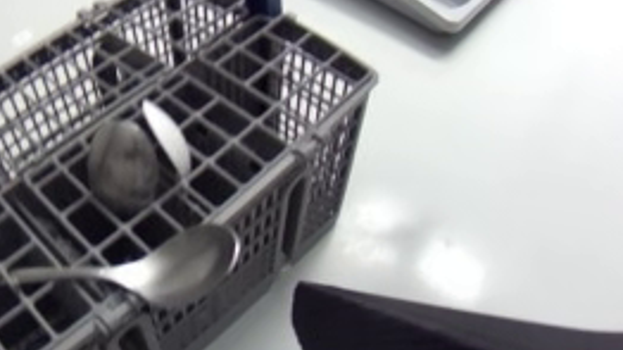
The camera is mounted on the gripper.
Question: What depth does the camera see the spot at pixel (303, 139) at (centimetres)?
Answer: About 21.9 cm.

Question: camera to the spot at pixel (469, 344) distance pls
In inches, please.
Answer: About 2.7 in.

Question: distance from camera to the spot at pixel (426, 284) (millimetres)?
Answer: About 323 mm.

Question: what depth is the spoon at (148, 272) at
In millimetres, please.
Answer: About 171 mm.

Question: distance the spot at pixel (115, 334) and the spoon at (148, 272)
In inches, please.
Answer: About 1.3 in.

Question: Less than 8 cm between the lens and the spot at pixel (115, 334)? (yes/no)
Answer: No.

